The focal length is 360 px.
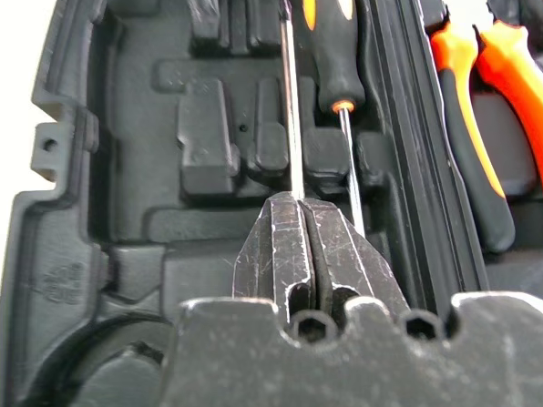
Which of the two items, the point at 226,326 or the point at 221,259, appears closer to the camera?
the point at 226,326

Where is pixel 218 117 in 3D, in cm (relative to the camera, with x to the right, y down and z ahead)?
(-2.0, -3.3, 13.6)

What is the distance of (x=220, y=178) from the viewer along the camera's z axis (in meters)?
0.131

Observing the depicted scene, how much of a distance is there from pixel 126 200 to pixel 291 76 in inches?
3.21

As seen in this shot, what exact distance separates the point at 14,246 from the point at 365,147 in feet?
0.402

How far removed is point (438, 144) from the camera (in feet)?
0.445

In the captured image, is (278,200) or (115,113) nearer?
(278,200)

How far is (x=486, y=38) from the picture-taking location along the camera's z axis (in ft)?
0.511

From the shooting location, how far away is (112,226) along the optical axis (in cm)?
12.9

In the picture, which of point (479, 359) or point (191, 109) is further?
point (191, 109)

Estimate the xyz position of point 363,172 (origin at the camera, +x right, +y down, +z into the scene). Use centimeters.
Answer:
(3.5, -1.2, 13.5)

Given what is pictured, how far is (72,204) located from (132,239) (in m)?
0.023

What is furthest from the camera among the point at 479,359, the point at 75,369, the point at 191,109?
the point at 191,109

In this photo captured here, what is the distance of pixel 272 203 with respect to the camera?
0.274 ft

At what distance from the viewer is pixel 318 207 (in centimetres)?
8.3

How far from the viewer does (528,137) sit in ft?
0.497

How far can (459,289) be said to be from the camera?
4.57 inches

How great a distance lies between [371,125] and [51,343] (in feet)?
0.446

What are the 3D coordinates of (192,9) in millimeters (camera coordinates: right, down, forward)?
(-35, -87, 159)

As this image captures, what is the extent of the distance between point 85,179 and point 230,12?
10.2cm

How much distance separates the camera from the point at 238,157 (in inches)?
5.31

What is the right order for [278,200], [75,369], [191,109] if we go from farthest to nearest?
[191,109], [75,369], [278,200]
